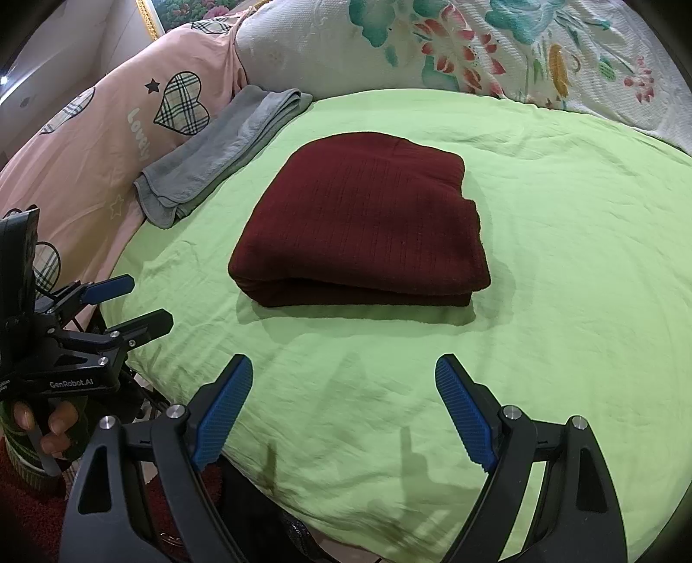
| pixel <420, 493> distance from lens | 13.0 cm. |
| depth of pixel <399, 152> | 31.1 cm. |
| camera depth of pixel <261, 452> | 18.2 cm. |
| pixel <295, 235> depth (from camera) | 21.1 cm. |
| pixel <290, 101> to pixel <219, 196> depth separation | 7.6 cm. |
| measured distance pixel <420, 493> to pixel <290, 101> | 75.3 cm. |
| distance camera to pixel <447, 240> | 19.8 cm. |
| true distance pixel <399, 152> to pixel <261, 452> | 36.5 cm. |
